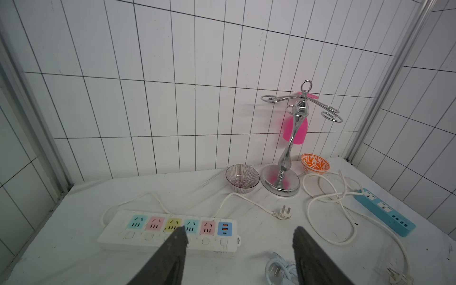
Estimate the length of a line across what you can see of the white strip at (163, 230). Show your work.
Physical size ≈ 29.6 cm
Edge pixels: (104, 228), (238, 234)
Apparent size = √((238 - 104)² + (234 - 228)²) = 134 px
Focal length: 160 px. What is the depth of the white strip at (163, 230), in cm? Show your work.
Depth = focal length · physical size / apparent size = 160 · 29.6 / 134 = 35.3 cm
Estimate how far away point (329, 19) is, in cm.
48.7
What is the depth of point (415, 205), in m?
0.599
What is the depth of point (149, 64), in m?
0.418
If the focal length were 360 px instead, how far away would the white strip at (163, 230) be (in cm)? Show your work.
Depth = focal length · physical size / apparent size = 360 · 29.6 / 134 = 79.5 cm
